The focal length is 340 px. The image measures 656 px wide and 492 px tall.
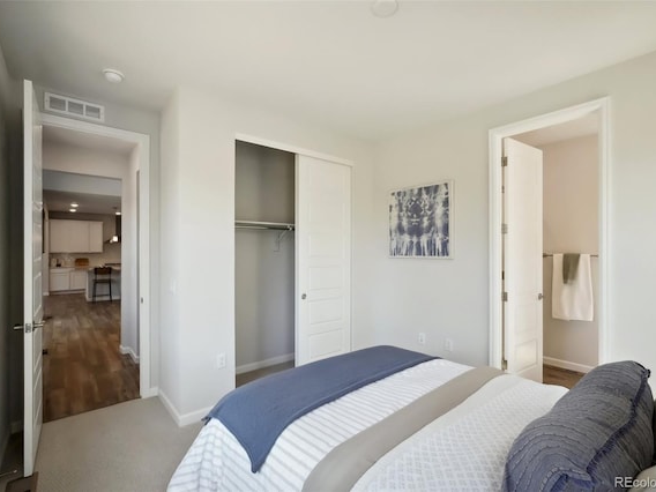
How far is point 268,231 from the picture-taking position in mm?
3910

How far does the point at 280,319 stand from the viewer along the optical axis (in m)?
4.01

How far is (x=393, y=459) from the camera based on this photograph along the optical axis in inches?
42.6

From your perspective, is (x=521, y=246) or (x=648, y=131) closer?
(x=648, y=131)

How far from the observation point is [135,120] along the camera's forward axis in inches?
116

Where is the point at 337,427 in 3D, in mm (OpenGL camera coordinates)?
(36, -695, -1295)

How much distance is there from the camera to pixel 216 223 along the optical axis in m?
2.71

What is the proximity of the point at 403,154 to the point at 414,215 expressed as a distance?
0.69 meters

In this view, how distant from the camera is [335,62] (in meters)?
2.27

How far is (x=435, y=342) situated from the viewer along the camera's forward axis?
10.9 ft

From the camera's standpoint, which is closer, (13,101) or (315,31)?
(315,31)

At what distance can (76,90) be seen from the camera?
2.60 metres

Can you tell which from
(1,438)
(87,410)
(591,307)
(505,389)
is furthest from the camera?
(591,307)

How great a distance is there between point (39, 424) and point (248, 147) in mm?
2958

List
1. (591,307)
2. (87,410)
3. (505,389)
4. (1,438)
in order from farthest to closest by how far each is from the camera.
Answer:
(591,307) → (87,410) → (1,438) → (505,389)

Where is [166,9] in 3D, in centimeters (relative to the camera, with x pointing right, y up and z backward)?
(-85, 124, -175)

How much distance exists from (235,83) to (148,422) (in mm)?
2674

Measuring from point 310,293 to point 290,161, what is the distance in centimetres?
166

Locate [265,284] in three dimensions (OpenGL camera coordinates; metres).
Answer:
(-0.73, -0.45, -3.89)

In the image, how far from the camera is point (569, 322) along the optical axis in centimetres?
384

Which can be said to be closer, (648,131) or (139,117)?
(648,131)

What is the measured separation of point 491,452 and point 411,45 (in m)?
2.13

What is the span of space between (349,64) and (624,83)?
1.83 meters
